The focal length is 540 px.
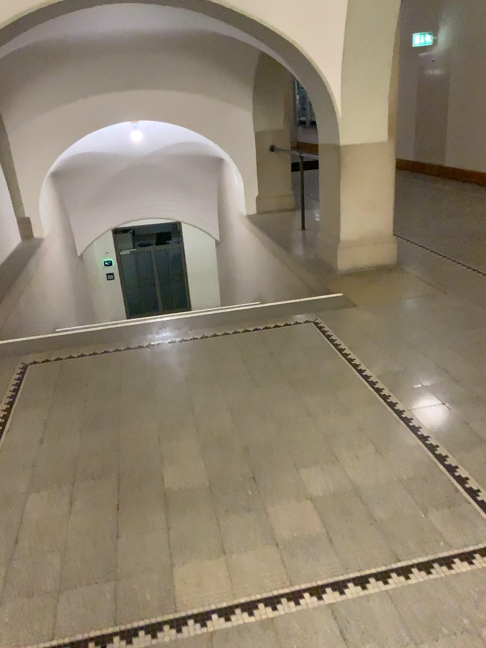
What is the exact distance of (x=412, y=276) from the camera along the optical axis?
4.78m

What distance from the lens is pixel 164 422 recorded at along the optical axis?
287 cm

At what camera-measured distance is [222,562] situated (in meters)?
1.96

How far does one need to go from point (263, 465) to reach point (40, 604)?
105 cm

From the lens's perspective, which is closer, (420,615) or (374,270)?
(420,615)

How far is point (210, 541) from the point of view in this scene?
2049 mm

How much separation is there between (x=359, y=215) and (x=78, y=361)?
9.38 ft

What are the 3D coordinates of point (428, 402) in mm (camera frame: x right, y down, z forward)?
(980, 451, 2830)

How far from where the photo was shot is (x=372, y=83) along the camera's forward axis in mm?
4551

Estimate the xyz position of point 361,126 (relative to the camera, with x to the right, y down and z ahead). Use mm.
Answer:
(1045, -1657, 4672)

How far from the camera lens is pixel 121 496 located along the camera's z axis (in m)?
2.33

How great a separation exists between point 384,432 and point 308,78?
330 cm

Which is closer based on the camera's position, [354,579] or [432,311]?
[354,579]

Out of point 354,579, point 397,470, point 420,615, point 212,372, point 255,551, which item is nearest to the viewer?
point 420,615

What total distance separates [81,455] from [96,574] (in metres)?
0.78

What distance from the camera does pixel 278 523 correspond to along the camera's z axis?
2.11 metres

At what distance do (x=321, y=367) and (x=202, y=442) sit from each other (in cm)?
100

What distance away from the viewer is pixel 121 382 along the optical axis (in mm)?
3354

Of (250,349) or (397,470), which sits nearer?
(397,470)

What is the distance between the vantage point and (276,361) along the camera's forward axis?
345cm

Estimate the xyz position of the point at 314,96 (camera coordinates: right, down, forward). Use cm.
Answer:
(63, -195, 473)

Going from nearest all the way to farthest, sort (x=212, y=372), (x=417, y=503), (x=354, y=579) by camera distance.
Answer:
(x=354, y=579)
(x=417, y=503)
(x=212, y=372)

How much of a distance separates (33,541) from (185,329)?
2085 millimetres
